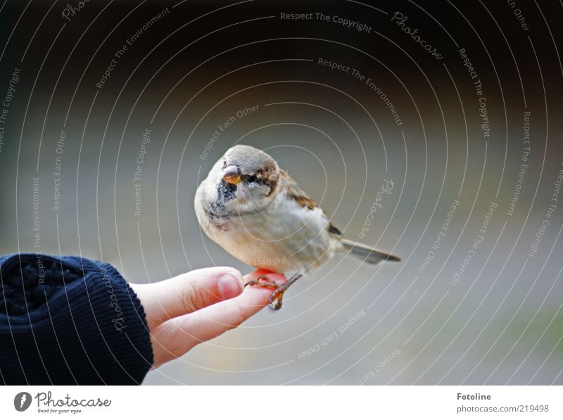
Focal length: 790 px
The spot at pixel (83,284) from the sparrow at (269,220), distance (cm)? approx. 10.3 cm
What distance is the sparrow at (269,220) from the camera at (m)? approx. 0.427 m
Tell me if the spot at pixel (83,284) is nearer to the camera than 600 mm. yes
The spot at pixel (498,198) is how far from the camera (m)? approx. 0.439 m
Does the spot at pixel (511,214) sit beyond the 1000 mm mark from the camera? no
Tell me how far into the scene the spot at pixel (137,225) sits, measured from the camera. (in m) approx. 0.420 m
